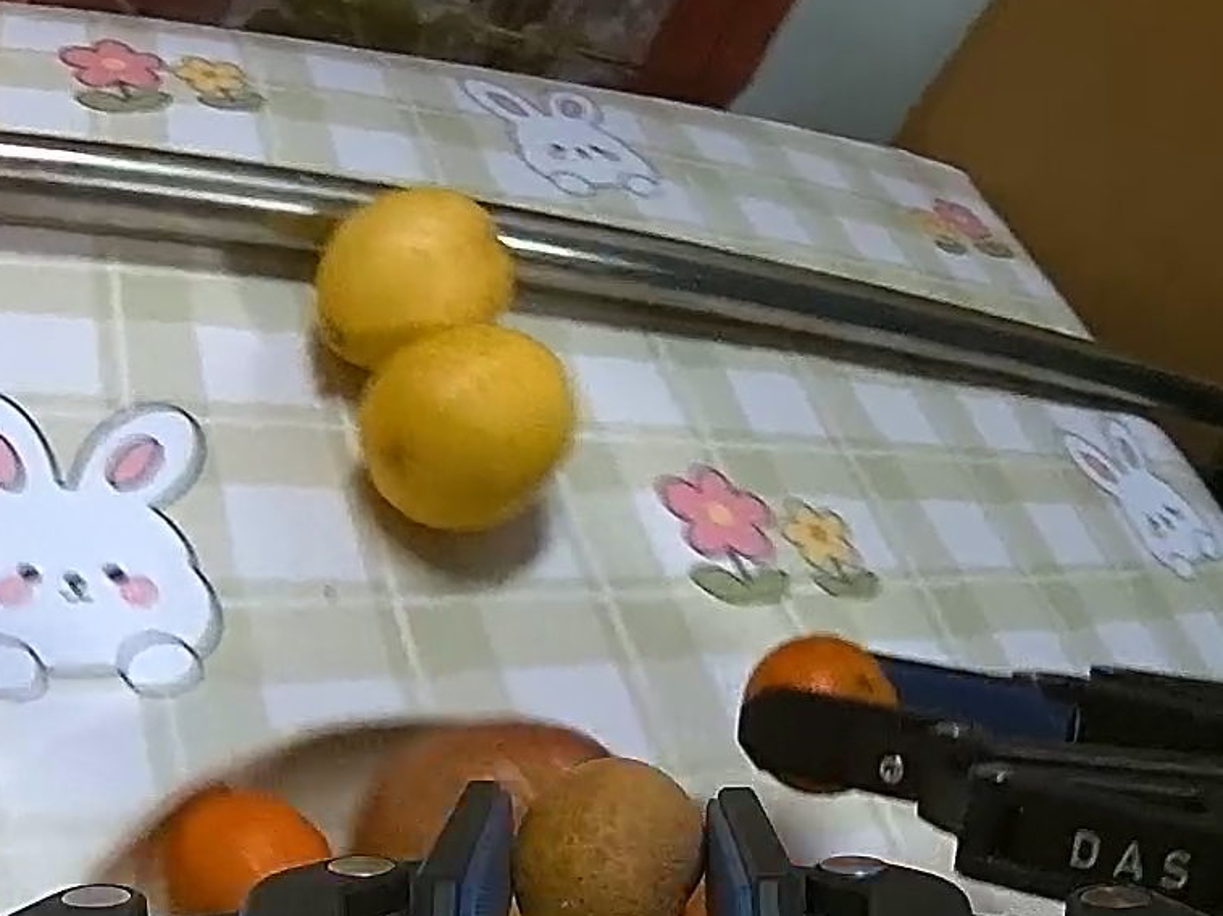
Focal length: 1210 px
Measure the width of the yellow fruit at (465,418) from the image.
A. 5 cm B. 10 cm
Answer:
A. 5 cm
What depth does the camera see the yellow fruit at (465,418) at?
A. 43 cm B. 62 cm C. 30 cm
Answer:
C. 30 cm
What's the camera depth reading for the long metal pole?
A. 42 cm B. 24 cm
Answer:
A. 42 cm
